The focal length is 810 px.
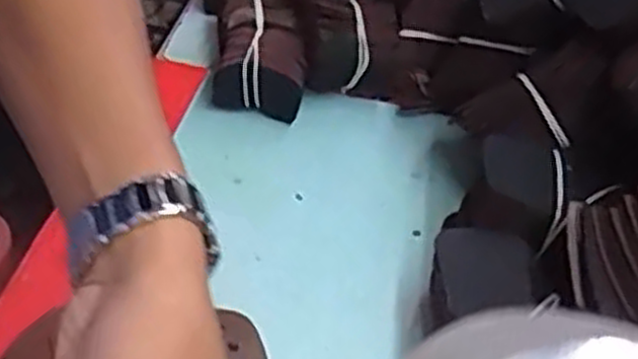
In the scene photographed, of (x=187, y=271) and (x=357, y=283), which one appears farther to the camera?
(x=357, y=283)

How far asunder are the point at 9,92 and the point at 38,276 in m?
0.247

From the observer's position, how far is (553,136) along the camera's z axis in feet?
2.020

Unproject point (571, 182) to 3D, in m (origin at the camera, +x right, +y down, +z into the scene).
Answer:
(0.171, 0.002, 0.572)

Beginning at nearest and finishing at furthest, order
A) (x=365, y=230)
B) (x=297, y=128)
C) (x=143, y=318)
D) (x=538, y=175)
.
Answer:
(x=143, y=318) < (x=538, y=175) < (x=365, y=230) < (x=297, y=128)

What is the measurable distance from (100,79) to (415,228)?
1.219 feet

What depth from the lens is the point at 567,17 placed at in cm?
60.9

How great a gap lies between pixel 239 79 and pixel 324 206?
0.488 feet

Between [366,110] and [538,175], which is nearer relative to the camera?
[538,175]

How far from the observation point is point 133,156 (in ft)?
0.991

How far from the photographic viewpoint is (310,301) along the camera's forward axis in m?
0.593

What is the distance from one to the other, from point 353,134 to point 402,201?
0.092 metres

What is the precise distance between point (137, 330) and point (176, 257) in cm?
3.4

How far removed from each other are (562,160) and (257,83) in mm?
265

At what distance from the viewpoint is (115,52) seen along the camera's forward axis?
319 mm

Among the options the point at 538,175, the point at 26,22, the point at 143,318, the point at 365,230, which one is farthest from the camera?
the point at 365,230

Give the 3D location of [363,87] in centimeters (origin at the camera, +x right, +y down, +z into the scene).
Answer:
(4.1, -8.6, 76.5)

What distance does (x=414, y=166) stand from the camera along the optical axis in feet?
2.292

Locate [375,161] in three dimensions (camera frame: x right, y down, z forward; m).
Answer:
(0.048, -0.015, 0.702)

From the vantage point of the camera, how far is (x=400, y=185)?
683mm

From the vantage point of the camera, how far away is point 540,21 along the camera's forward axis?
628 mm

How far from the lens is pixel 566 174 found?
0.578 m
